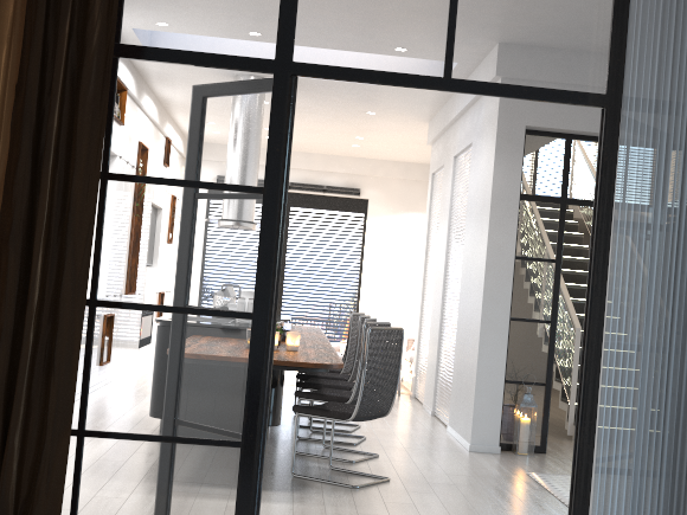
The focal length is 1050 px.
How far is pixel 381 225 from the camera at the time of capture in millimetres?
16919

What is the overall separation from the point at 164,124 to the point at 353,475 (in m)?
3.46

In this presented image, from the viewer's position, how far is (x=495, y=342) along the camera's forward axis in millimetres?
8545

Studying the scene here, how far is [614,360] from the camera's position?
4086 millimetres

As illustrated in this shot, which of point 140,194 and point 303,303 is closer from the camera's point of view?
point 140,194

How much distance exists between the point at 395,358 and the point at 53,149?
3.45 m

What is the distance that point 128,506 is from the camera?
4.25 metres

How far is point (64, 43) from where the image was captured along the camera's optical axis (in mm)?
3925

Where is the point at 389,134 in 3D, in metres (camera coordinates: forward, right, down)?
(14.11, 0.62, -1.65)

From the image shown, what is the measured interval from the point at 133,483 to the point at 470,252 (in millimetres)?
5525

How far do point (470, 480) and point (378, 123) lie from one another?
6.93 meters

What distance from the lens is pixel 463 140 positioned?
1033 cm

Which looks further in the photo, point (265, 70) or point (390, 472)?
point (390, 472)

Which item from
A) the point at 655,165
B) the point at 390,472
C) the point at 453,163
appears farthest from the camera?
the point at 453,163

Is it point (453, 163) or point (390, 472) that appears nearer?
point (390, 472)

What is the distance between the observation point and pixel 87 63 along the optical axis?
393 centimetres

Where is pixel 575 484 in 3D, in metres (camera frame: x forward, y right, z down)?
(4.33, 0.97, 0.95)

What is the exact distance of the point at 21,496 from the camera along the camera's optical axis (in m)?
3.87

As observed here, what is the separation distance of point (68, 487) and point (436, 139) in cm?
868

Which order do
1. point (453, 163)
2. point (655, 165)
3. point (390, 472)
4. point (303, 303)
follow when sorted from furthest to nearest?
point (303, 303) → point (453, 163) → point (390, 472) → point (655, 165)

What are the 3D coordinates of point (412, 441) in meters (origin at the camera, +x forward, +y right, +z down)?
(8.86, 0.59, 1.56)

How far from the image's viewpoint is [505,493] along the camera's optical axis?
22.3 ft

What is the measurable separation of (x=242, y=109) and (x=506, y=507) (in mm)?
3243
